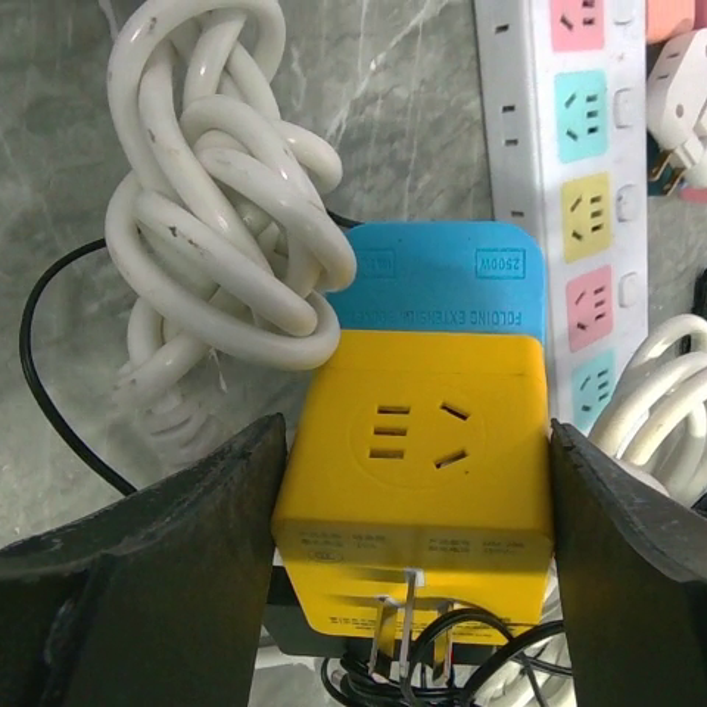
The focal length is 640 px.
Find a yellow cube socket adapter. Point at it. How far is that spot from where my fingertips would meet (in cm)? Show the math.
Where the fingertips would meet: at (419, 432), depth ≈ 14.9 cm
Yellow cube socket adapter: at (414, 492), depth ≈ 13.1 cm
Ahead = object depth - fingertip depth = 13.1 - 14.9 = -1.8 cm
Right of the fingertips ≈ 0.0 cm
Down from the fingertips ≈ 1.0 cm
Total distance = √(ahead² + right² + down²) = √((-1.8)² + 0.0² + 1.0²) = 2.1 cm
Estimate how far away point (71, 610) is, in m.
0.061
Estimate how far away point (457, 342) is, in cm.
16.1
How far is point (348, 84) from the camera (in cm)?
22.2
